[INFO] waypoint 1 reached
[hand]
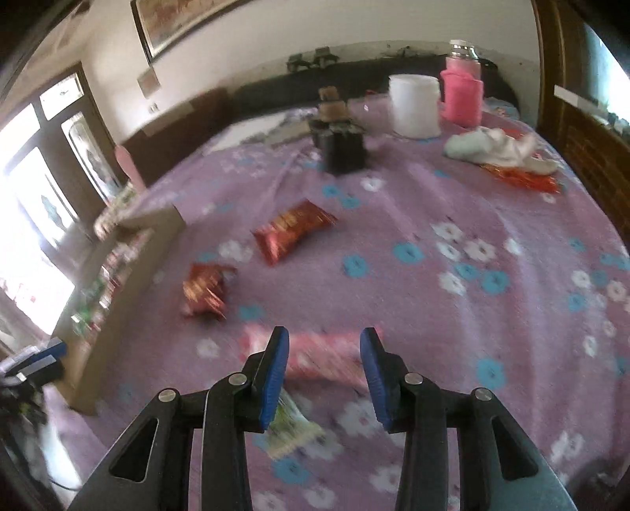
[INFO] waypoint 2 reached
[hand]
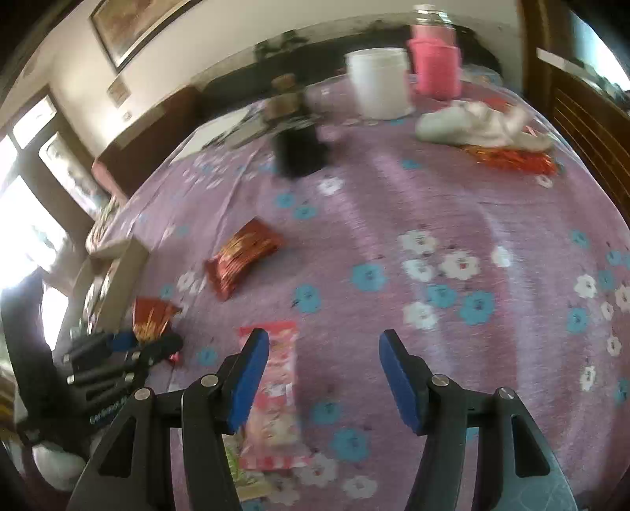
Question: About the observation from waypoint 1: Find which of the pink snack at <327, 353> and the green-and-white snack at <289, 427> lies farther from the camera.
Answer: pink snack

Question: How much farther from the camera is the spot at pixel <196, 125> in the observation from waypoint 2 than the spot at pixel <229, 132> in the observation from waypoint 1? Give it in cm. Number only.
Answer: 74.3

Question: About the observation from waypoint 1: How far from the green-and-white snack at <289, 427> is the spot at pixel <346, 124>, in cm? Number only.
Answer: 31.3

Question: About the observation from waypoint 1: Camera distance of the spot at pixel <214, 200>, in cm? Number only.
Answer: 33.3

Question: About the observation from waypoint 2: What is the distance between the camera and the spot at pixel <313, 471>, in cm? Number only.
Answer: 10.6

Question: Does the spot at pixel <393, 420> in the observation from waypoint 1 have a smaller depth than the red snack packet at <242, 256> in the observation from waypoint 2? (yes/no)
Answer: Yes

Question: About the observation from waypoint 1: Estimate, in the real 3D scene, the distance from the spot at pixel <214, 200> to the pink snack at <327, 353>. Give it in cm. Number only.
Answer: 29.2

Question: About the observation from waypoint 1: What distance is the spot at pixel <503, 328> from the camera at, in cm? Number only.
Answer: 13.1

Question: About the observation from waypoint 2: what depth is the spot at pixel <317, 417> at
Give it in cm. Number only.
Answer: 12.5

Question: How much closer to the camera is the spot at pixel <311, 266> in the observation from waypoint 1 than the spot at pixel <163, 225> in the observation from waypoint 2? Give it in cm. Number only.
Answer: 9.5

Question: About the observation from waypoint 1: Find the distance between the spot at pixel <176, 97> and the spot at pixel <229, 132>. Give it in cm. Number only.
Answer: 189.9

